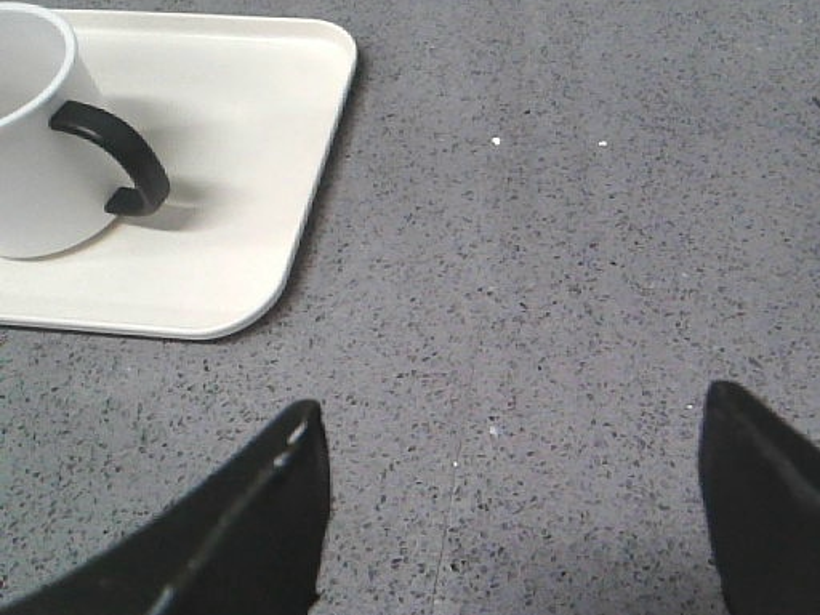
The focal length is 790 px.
(1) For someone standing in front of the camera and facing it, is the handle at pixel <80, 119> to their right or left?
A: right B: left
Solution: A
(2) If the gripper's lateral error is its position minus the mug at pixel <76, 167>'s, with rightward positive in the camera view, is that error negative or positive?
A: negative B: positive
Solution: B
